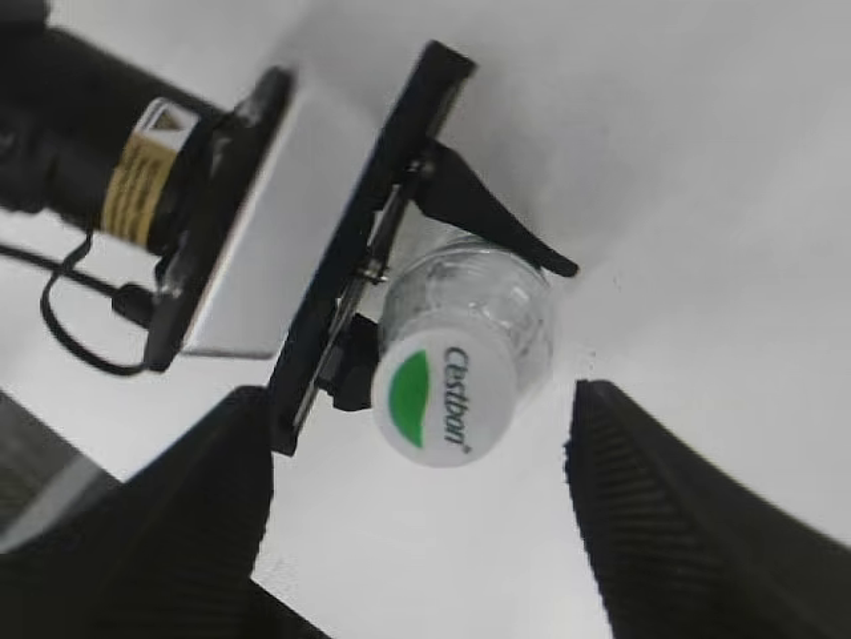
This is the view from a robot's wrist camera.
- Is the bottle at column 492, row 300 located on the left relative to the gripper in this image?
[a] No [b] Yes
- [a] No
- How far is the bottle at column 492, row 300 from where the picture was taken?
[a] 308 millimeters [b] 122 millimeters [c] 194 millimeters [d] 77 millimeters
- [c] 194 millimeters
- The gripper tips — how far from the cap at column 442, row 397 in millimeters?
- 19 millimeters
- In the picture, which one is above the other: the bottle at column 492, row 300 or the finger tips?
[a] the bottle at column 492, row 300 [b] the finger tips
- [a] the bottle at column 492, row 300
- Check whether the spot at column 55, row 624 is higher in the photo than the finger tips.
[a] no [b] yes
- [a] no
